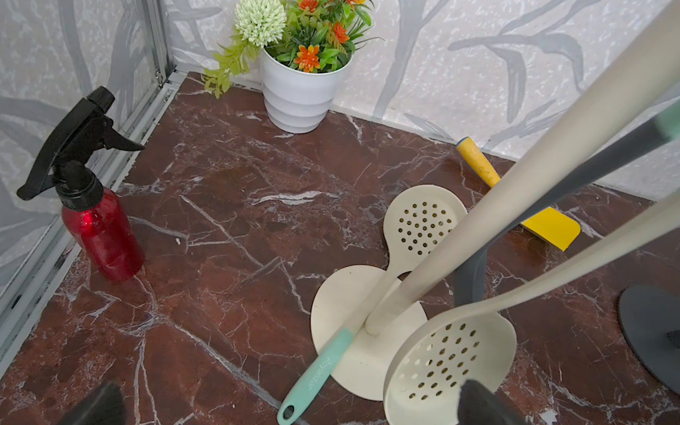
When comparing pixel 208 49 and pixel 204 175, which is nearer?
pixel 204 175

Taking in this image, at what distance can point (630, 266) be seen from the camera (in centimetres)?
55.5

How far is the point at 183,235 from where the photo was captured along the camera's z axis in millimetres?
380

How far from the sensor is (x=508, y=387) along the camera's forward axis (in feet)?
1.32

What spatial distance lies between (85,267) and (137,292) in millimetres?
64

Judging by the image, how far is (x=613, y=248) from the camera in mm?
144

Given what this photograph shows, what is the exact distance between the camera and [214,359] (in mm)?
324

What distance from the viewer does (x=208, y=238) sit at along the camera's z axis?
1.274ft

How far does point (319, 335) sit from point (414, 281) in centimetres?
14.1

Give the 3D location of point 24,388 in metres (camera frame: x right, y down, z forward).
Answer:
(-0.286, 0.150, 0.264)

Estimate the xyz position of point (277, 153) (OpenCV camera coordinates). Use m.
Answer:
(-0.095, -0.083, 0.487)

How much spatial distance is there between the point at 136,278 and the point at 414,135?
1.525 feet

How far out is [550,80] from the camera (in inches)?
21.46

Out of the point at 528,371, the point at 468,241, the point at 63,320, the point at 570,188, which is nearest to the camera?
the point at 570,188

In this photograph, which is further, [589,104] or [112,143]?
[112,143]

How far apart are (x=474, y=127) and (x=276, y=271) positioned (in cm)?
42.9

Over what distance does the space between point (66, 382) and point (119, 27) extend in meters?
0.43

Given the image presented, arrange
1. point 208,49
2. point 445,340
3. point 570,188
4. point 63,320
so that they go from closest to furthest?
point 570,188, point 445,340, point 63,320, point 208,49

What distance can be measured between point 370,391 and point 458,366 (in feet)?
0.41

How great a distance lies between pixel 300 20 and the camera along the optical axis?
408mm

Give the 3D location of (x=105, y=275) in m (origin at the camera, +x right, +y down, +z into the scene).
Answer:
(-0.252, 0.064, 0.324)

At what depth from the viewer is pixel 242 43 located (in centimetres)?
39.7

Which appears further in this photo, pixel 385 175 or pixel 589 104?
pixel 385 175
